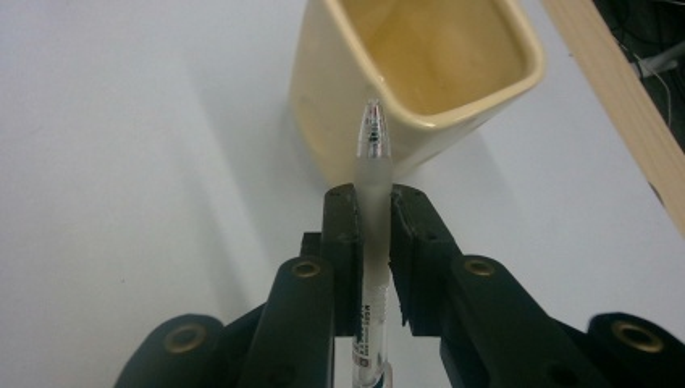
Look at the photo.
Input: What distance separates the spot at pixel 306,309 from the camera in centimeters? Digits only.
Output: 6
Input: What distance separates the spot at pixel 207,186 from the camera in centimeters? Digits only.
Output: 21
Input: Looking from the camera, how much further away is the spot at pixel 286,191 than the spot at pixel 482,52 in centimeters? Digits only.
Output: 5
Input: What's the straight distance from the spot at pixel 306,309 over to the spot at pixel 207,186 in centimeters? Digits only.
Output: 17
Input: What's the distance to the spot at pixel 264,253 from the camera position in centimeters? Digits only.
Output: 21
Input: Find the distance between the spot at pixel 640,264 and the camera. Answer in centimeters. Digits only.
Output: 27
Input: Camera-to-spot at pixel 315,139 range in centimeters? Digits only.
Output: 20
